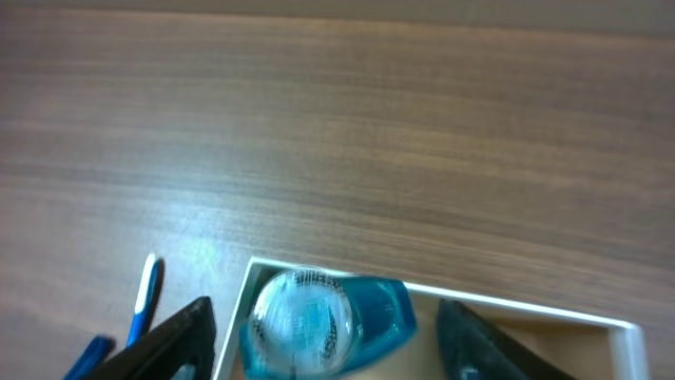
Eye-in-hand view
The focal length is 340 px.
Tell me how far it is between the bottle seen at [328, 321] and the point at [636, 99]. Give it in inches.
About 14.5 in, straight-line.

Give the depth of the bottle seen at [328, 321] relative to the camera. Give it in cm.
Close to 10.0 cm.

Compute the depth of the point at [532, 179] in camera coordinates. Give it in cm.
Approximately 29.1 cm.

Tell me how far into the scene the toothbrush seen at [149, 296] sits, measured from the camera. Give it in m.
Looks like 0.288 m.

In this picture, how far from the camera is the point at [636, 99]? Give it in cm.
30.9 cm.

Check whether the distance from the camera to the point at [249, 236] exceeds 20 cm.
Yes.

